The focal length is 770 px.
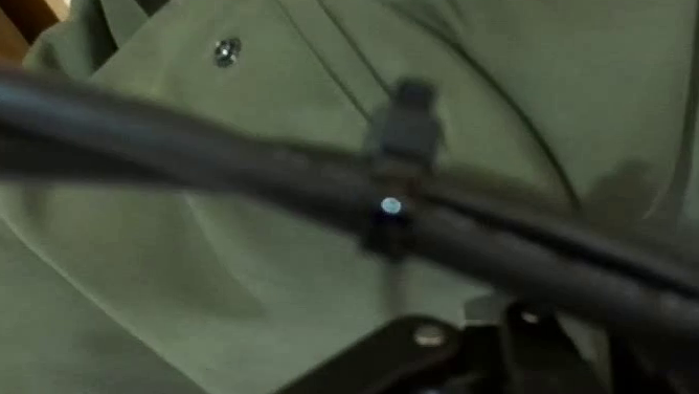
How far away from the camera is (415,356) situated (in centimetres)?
11.4

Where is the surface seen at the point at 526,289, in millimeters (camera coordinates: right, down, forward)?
(31, 16, 132)

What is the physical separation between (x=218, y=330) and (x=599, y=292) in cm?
11.2

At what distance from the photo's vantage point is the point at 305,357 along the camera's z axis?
0.199m

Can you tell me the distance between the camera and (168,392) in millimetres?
244

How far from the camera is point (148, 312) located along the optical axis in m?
0.216

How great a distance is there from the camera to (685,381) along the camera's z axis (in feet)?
0.321

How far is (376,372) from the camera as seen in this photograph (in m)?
0.110

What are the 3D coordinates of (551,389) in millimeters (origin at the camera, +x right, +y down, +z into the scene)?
(26, 25, 98)

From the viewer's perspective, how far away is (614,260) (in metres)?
0.132

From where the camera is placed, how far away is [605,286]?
0.413 feet

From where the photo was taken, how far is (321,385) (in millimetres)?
108

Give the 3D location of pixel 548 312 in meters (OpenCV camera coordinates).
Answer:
(0.033, 0.019, 0.126)

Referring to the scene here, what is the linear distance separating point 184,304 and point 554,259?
0.377ft
